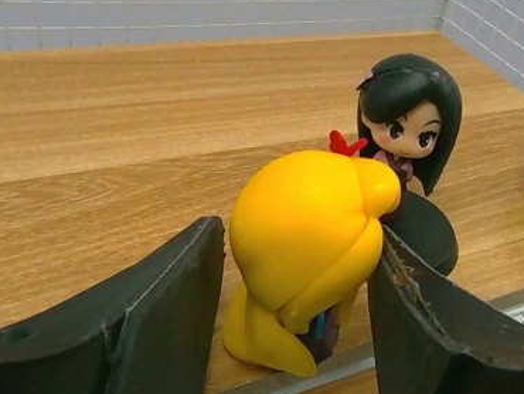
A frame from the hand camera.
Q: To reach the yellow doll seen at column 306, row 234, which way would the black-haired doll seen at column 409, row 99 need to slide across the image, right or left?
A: left
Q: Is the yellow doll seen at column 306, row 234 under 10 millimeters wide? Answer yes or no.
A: no
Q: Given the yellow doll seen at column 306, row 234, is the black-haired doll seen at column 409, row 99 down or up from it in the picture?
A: up
